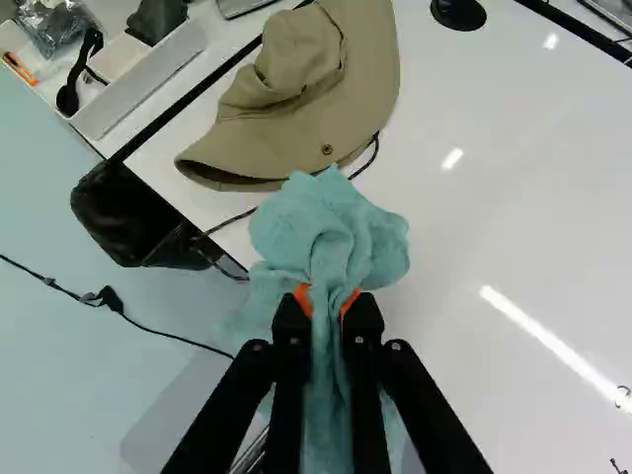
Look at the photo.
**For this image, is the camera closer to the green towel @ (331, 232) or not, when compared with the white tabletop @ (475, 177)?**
Yes.

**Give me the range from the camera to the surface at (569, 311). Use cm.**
24.2 centimetres.

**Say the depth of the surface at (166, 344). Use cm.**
95.6 centimetres from the camera.

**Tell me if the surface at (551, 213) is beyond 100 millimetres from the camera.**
Yes.

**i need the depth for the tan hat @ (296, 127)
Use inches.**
Maybe 10.5 inches.

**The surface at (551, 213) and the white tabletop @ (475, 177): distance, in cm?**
That's roughly 9.5 centimetres.

